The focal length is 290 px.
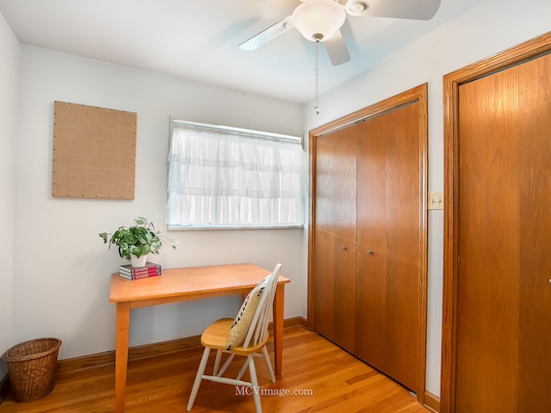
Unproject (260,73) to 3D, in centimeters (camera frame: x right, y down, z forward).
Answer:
(-13, -113, 248)

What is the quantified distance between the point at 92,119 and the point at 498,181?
2750mm

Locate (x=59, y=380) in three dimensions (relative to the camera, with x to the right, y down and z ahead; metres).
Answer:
(-1.54, 1.25, 2.07)

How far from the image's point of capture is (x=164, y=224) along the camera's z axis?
2.52 m

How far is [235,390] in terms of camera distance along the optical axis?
2.00 m

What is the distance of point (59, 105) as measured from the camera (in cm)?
214

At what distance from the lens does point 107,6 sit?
5.43 feet

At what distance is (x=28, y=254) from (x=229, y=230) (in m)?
1.51

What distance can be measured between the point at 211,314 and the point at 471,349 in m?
2.01

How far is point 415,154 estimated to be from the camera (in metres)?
2.00

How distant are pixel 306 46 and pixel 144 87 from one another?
139 cm

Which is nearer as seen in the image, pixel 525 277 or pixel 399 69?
pixel 525 277

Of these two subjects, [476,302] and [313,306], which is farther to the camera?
[313,306]

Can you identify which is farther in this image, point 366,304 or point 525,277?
point 366,304

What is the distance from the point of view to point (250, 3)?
1.62 metres

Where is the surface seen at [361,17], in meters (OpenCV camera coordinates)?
(0.50, -1.11, 1.71)

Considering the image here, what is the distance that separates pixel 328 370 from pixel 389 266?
0.94 metres

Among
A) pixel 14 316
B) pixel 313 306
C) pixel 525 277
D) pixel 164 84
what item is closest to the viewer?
pixel 525 277

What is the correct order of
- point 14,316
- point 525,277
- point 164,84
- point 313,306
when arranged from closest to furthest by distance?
point 525,277
point 14,316
point 164,84
point 313,306

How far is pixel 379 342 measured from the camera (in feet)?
7.38

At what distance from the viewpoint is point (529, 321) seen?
1434 millimetres

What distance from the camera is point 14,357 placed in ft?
6.06

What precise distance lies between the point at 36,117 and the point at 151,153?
798mm
